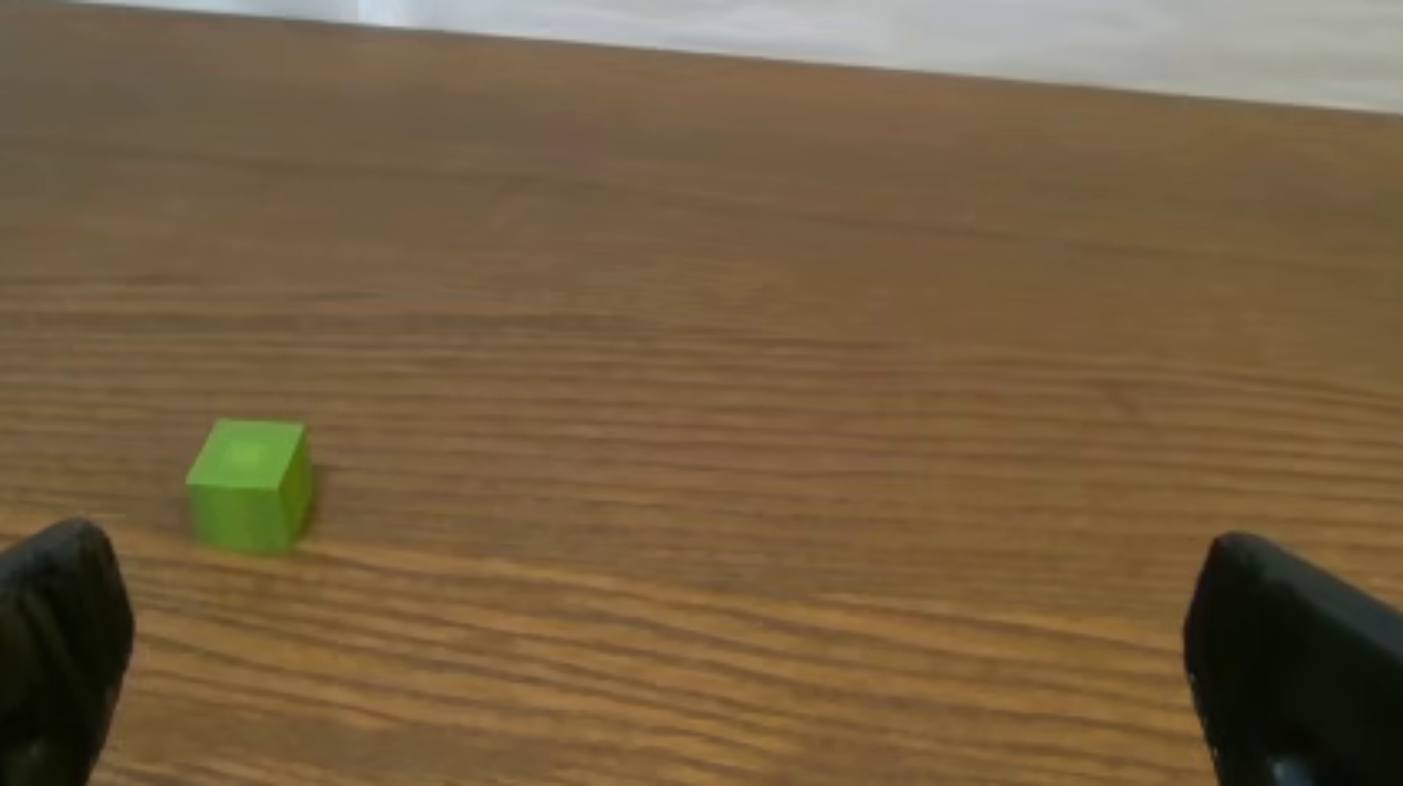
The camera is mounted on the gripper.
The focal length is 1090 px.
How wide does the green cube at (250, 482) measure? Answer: Just about 3.4 centimeters.
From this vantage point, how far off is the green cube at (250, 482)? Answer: The camera is 30.5 centimeters from the green cube at (250, 482).
